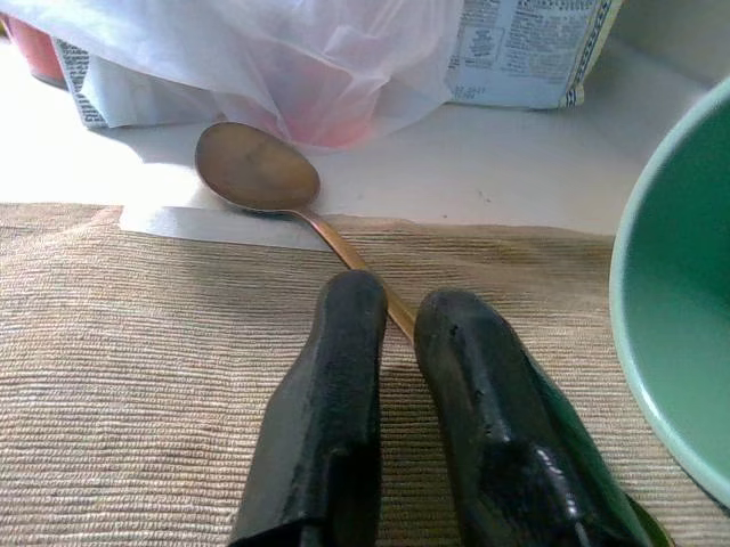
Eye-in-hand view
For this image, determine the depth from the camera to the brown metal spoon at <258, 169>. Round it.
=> Approximately 18 cm
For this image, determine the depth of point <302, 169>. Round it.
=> Approximately 18 cm
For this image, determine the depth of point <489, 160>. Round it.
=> Approximately 21 cm
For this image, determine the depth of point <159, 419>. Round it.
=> Approximately 10 cm
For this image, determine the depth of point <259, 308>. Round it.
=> Approximately 13 cm
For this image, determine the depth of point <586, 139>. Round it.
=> Approximately 23 cm
